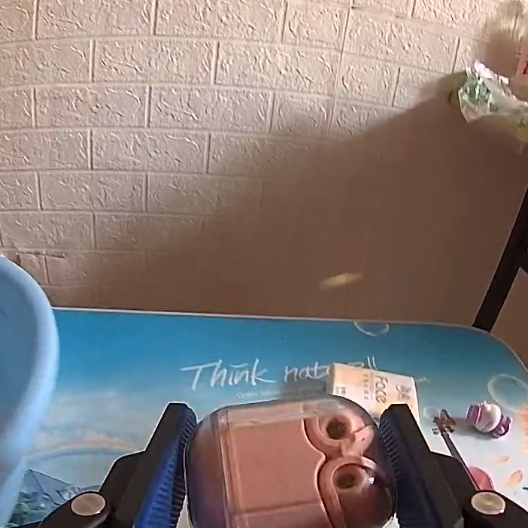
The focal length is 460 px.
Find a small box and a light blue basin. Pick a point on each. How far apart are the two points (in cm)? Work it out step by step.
Small box: at (376, 384), depth ≈ 31.8 cm
Light blue basin: at (4, 283), depth ≈ 23.5 cm
Gap in the image plane ≈ 23.9 cm
Depth gap = 31.8 - 23.5 = 8.3 cm
Straight-line distance = √(gap in the image plane² + depth gap²) = √(23.9² + 8.3²) = 25.3 cm
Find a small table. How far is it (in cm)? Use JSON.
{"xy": [109, 358], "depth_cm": 33.1}
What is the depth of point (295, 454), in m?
0.097
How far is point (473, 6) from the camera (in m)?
0.627
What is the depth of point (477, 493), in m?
0.079
